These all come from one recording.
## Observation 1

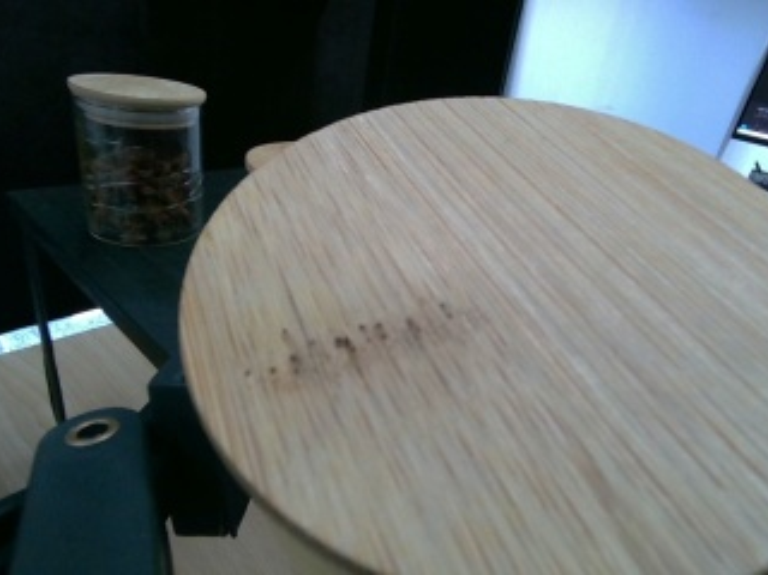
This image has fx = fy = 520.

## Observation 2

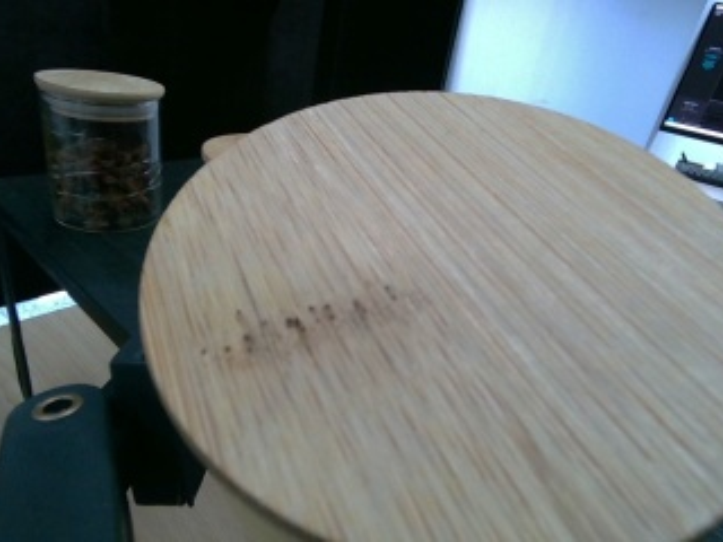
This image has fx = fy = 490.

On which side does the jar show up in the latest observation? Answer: Left.
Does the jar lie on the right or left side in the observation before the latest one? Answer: Left.
